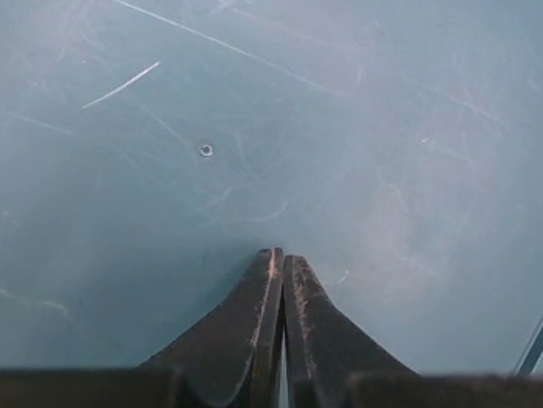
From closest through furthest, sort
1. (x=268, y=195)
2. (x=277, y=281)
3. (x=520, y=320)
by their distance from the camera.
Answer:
(x=277, y=281), (x=268, y=195), (x=520, y=320)

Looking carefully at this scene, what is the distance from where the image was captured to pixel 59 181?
0.428 ft

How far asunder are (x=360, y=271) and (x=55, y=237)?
0.233 ft

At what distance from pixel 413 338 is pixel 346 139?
5.4 cm

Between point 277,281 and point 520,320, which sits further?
point 520,320

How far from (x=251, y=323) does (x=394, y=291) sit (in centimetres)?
6.5

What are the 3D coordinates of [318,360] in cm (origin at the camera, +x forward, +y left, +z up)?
(8.2, -0.6, -2.1)

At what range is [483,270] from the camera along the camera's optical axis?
15.9 cm

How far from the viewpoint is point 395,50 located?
0.480ft

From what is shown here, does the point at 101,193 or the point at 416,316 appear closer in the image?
the point at 101,193

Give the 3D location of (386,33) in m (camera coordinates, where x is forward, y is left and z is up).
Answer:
(0.145, -0.028, 0.041)

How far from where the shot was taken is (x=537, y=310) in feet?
0.540

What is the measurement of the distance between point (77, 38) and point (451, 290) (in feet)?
0.356

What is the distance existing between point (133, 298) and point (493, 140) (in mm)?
97

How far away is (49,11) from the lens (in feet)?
0.414

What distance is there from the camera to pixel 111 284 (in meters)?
0.136

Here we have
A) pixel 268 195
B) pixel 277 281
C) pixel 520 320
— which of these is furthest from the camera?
pixel 520 320

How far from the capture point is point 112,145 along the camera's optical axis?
5.21 inches

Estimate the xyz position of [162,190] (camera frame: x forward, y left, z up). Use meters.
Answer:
(0.137, 0.024, 0.003)

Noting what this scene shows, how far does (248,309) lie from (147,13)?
6.9 centimetres

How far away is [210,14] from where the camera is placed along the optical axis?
13.5 centimetres

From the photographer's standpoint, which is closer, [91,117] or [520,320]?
[91,117]

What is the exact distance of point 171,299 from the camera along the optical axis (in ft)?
0.457
